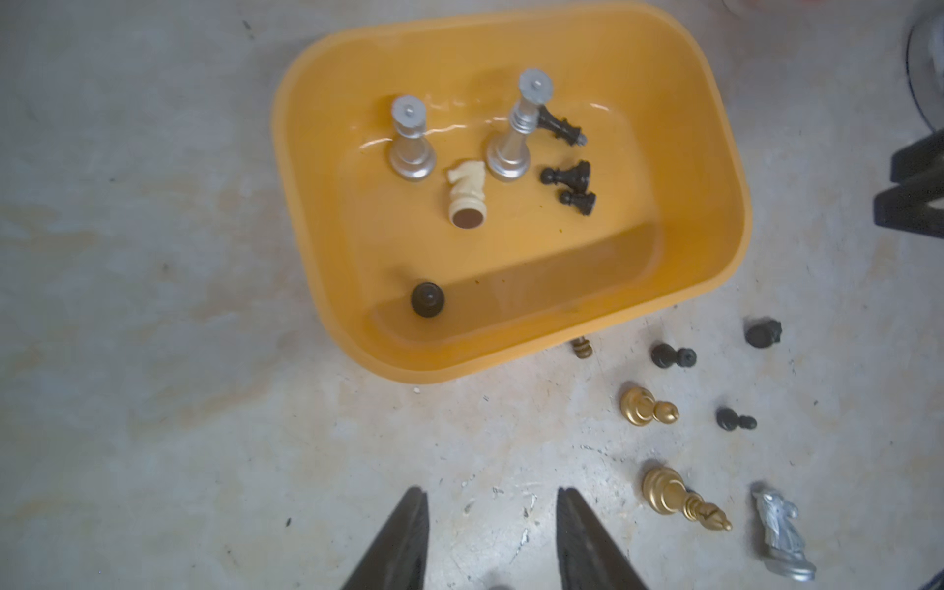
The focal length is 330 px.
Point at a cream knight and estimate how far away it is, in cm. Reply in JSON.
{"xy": [465, 195], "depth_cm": 20.8}
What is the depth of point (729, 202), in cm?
19.8
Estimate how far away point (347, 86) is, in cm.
17.3
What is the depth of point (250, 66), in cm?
21.0
